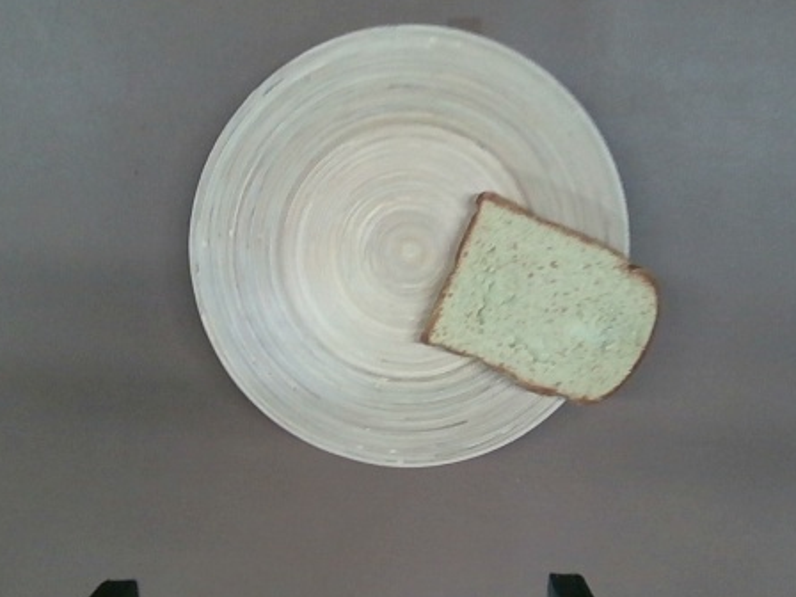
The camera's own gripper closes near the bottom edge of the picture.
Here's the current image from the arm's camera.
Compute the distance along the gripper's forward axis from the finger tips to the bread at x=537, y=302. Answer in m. 0.31 m
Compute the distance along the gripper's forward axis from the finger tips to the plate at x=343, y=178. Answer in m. 0.34 m
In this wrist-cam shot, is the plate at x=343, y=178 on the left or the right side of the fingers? left
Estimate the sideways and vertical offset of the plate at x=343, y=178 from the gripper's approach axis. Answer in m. left 0.02 m, up 0.14 m
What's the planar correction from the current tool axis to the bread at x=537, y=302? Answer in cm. right 11 cm, up 5 cm
